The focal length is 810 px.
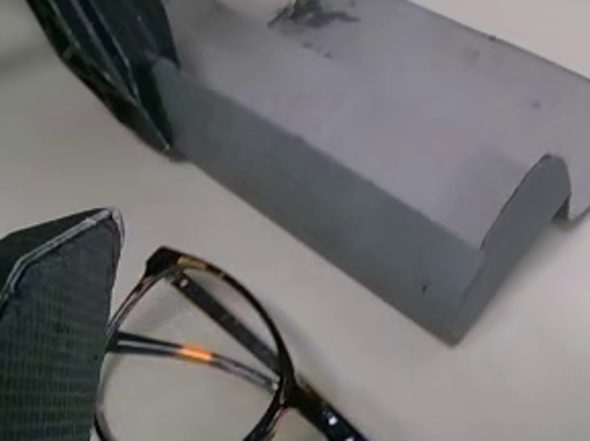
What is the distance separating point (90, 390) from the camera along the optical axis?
9.0 centimetres

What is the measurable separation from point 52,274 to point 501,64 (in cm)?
24.2

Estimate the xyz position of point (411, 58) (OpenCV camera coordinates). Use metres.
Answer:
(0.042, -0.060, 0.292)

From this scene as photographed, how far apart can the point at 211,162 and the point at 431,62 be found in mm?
99

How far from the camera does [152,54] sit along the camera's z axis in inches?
9.81

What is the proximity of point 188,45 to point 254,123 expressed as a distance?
71 mm

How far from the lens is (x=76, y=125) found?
0.254 m

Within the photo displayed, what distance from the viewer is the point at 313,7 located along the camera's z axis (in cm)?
31.1

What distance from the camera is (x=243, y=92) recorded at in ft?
0.861

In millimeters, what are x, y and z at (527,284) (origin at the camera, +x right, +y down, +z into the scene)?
(63, 17, 219)

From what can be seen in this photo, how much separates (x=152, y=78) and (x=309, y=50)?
64 mm

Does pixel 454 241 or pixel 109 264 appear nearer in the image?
pixel 109 264

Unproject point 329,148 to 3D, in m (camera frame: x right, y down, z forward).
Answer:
(0.011, -0.023, 0.249)

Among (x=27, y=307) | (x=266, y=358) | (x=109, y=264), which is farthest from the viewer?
(x=266, y=358)

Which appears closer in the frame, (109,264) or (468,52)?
(109,264)

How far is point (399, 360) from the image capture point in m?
0.198

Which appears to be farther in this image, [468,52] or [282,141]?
[468,52]

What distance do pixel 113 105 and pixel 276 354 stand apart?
0.339 ft

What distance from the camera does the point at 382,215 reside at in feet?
0.685

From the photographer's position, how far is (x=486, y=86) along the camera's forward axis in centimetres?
28.4

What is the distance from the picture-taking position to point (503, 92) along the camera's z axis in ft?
0.924

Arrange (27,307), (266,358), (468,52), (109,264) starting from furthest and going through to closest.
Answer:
(468,52)
(266,358)
(109,264)
(27,307)

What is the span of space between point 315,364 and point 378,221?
0.041 metres
